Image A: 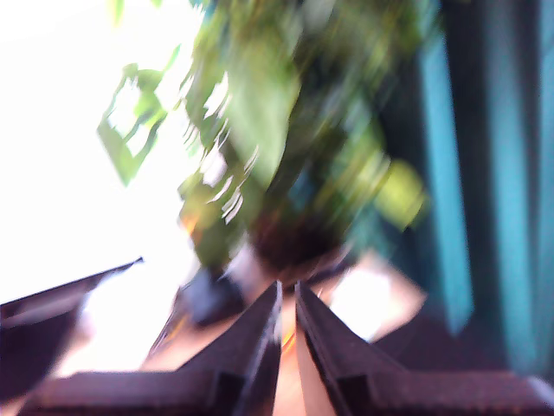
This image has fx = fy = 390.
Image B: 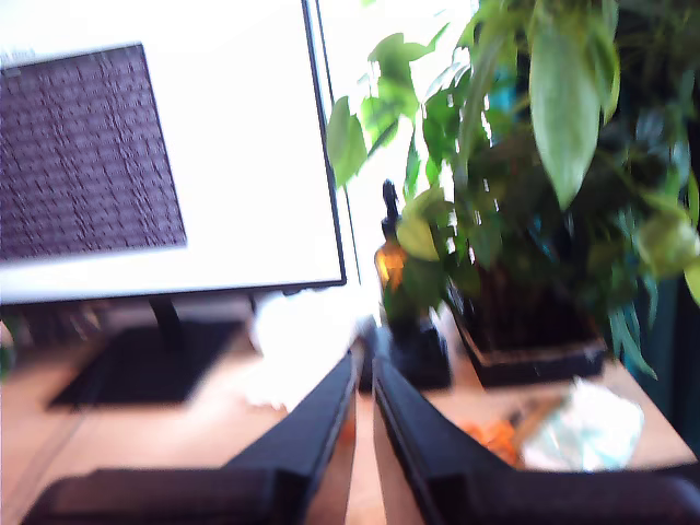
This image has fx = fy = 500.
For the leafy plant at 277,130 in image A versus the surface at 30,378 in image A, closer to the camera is the leafy plant at 277,130 in image A.
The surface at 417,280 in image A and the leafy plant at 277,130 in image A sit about 55 centimetres from each other.
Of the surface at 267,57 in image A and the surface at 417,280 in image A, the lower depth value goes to the surface at 267,57 in image A.
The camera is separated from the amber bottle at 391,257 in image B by 57 centimetres.
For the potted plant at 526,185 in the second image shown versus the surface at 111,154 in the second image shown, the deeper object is the surface at 111,154 in the second image shown.
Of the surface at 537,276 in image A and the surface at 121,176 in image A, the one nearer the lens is the surface at 121,176 in image A.
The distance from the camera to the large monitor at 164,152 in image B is 47 centimetres.
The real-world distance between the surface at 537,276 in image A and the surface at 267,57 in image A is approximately 67 centimetres.
